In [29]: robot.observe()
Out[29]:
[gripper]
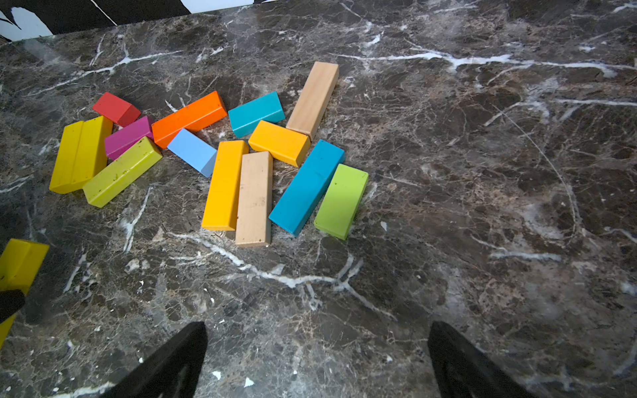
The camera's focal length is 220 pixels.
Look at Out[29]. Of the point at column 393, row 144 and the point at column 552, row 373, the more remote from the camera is the point at column 393, row 144.
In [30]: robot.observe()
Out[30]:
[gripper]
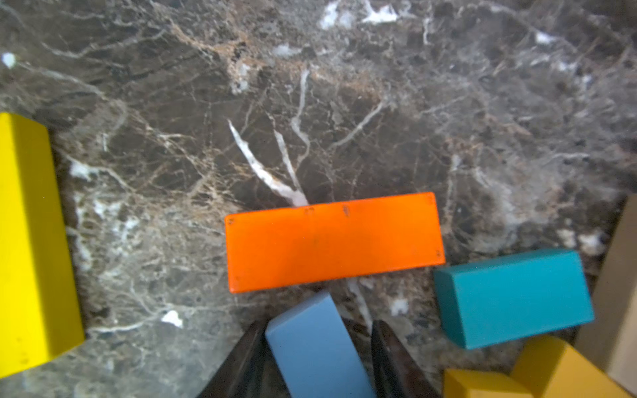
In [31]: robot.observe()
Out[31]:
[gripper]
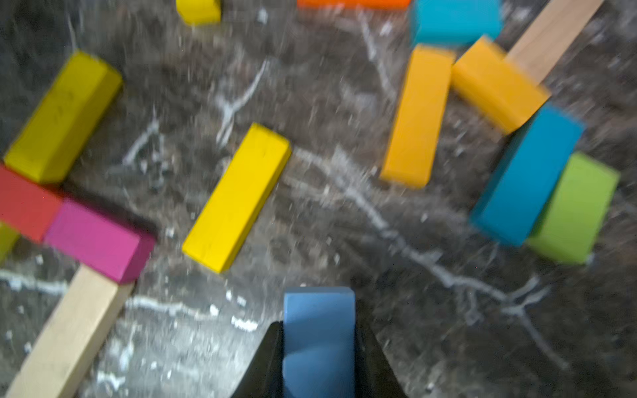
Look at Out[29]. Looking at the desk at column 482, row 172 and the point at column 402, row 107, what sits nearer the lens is the desk at column 482, row 172.
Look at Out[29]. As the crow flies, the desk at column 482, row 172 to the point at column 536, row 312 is 10.8 cm.
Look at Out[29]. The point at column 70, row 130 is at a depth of 29.8 cm.
